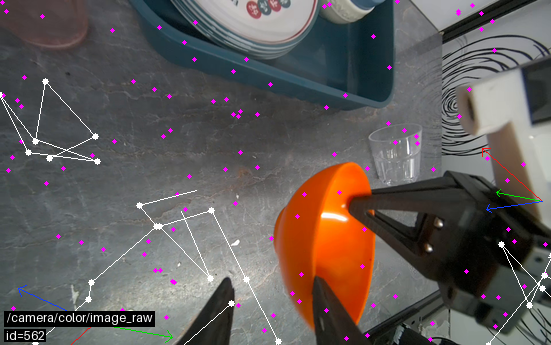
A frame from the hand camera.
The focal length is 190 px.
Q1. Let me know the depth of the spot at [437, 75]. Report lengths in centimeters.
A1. 56.8

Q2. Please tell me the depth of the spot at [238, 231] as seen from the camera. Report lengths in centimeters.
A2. 24.2

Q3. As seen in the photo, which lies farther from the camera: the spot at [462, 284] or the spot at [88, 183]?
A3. spot at [88, 183]

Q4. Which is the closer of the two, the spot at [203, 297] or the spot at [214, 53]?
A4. spot at [214, 53]

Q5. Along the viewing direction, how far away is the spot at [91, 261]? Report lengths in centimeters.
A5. 17.1

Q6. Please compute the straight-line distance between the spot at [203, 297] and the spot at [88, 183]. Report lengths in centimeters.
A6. 15.8

